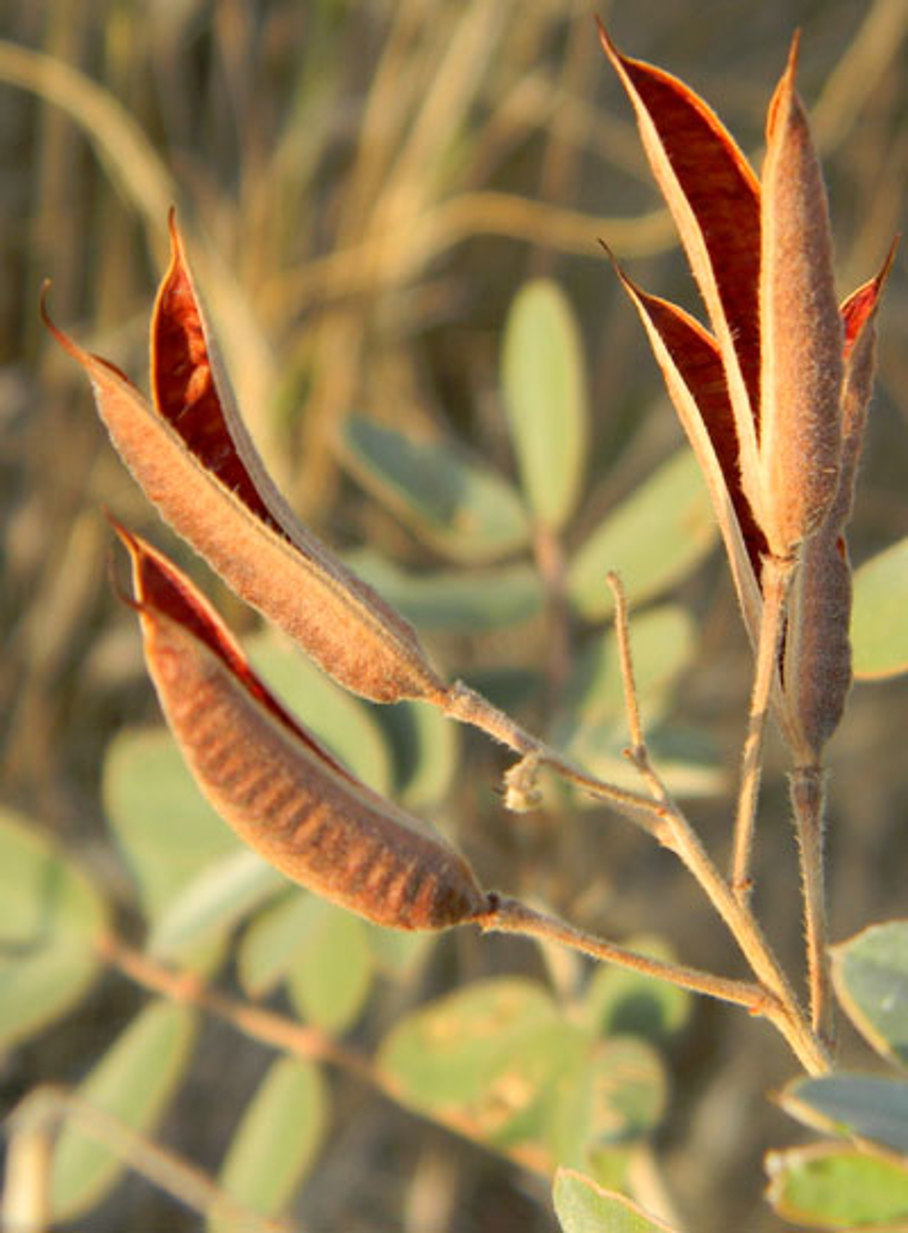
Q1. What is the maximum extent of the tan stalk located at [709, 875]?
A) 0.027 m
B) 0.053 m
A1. A) 0.027 m

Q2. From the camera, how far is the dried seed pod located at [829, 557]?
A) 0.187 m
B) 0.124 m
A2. B) 0.124 m

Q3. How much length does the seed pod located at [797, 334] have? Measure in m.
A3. 0.024 m

